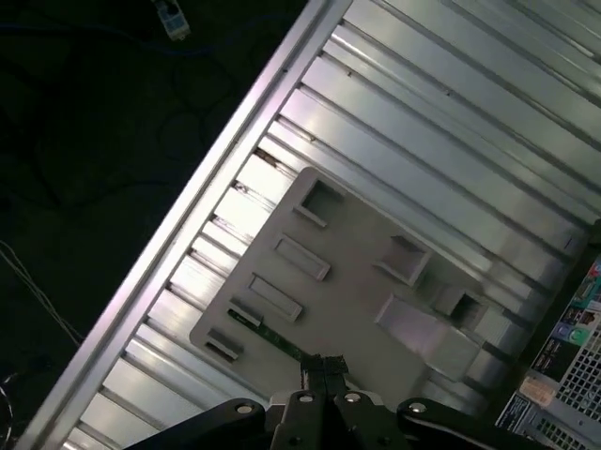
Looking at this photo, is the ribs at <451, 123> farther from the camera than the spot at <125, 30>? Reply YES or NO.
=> NO
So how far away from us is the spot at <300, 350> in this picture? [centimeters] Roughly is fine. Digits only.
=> 36
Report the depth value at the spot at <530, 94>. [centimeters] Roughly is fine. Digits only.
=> 38
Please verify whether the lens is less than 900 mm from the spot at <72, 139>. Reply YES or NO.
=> NO
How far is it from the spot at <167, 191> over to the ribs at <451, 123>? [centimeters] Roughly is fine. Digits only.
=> 98
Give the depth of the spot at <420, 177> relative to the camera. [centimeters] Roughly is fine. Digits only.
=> 38
